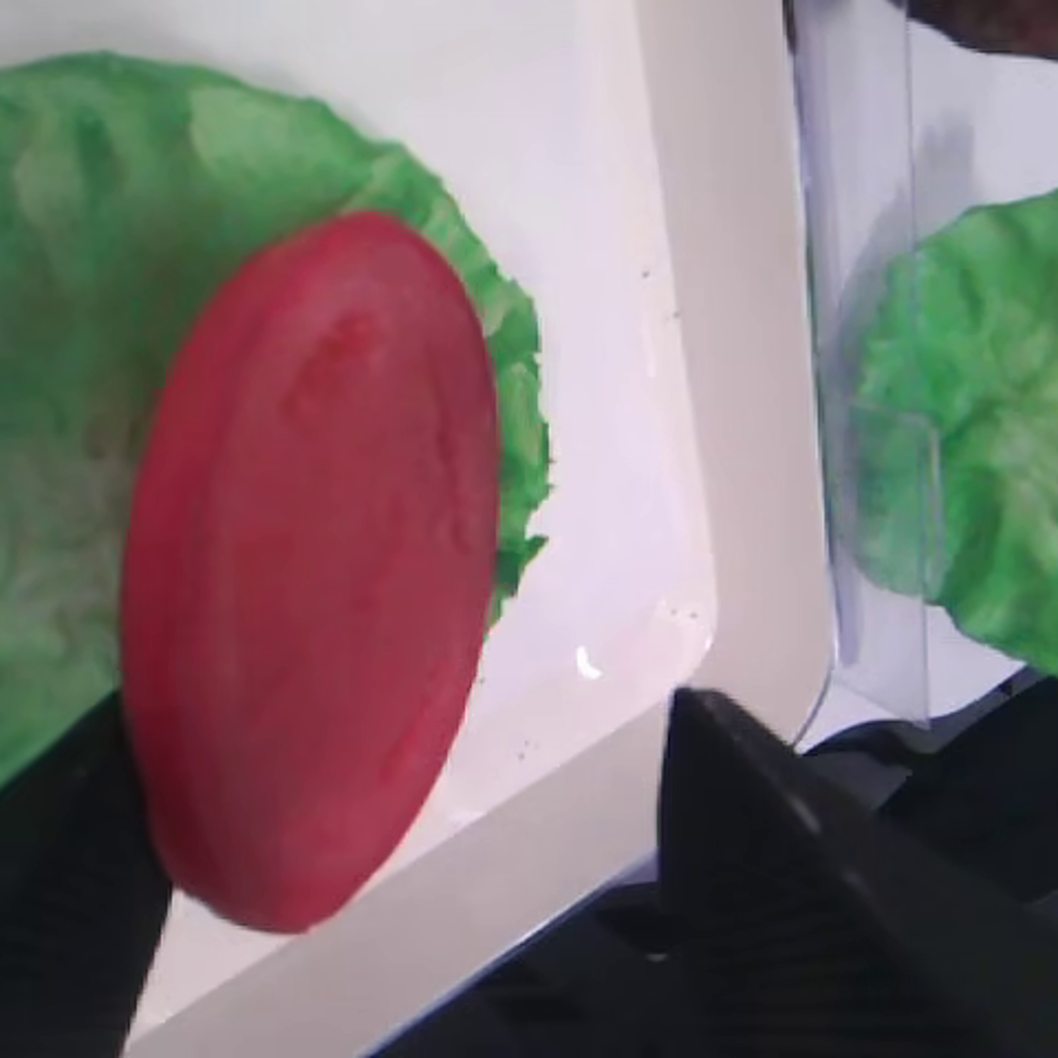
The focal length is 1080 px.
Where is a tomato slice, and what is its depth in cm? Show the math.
Position in the image: (311, 556)
Edge pixels: (254, 926), (363, 213)
Apparent size = √((363 − 254)² + (926 − 213)²) = 721 px
Physical size ≈ 7.7 cm
Depth = focal length × physical size ÷ apparent size = 1080 × 7.7 ÷ 721 = 11.5 cm
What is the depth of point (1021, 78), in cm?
23.3
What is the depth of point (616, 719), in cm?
23.6
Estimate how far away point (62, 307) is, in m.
0.130
